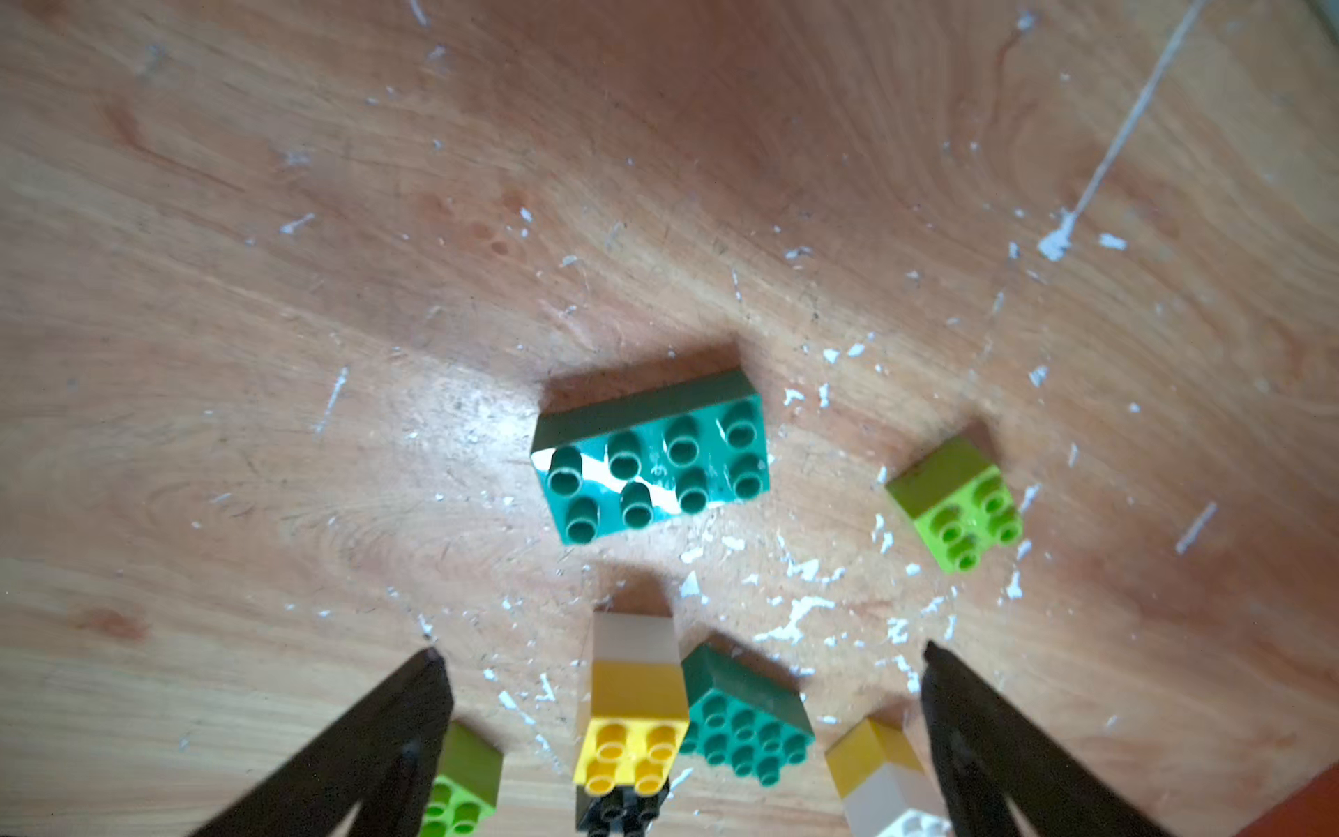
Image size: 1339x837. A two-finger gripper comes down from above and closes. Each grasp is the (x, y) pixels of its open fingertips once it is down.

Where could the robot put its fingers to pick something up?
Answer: [[499, 436], [787, 393]]

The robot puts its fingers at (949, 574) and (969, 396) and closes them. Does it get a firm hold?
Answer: Yes

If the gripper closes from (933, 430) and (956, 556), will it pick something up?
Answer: Yes

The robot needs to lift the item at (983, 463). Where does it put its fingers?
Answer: [[882, 541], [1008, 452]]

